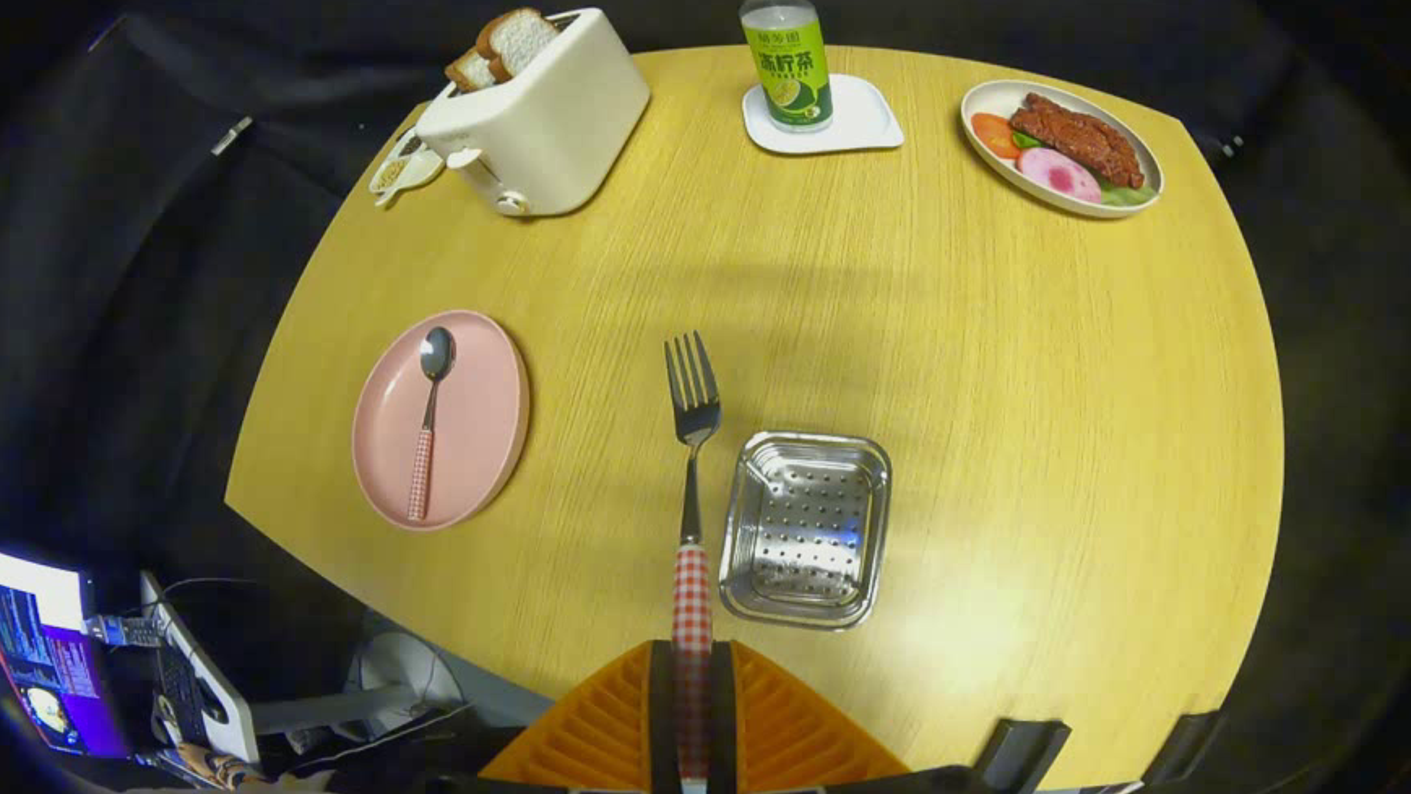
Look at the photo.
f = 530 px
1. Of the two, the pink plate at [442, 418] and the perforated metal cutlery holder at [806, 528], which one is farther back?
the pink plate
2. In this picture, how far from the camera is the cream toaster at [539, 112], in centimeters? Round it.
around 33 centimeters
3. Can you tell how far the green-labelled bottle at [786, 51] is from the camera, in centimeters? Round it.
around 30 centimeters
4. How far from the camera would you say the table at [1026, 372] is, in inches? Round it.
around 12 inches
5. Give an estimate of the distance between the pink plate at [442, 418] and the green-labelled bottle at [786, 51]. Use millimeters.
around 455 millimeters
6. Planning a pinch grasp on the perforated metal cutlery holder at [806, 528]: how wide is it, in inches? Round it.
around 4 inches
